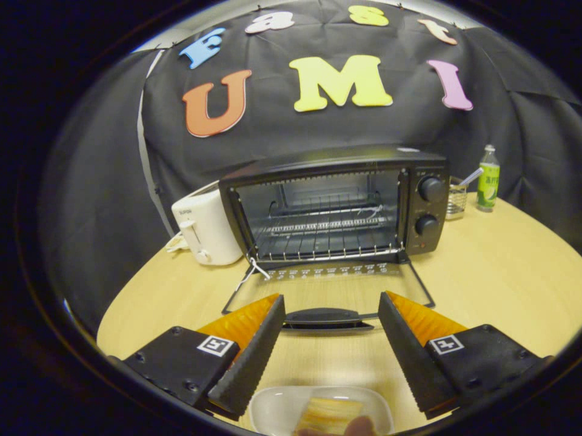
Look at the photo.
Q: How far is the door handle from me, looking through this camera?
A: Around 173 millimetres.
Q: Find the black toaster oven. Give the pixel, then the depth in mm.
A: column 333, row 206, 432 millimetres
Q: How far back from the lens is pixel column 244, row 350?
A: Around 72 millimetres.
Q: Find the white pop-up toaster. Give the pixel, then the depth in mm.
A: column 206, row 226, 335 millimetres
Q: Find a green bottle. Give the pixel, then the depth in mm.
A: column 488, row 180, 289 millimetres
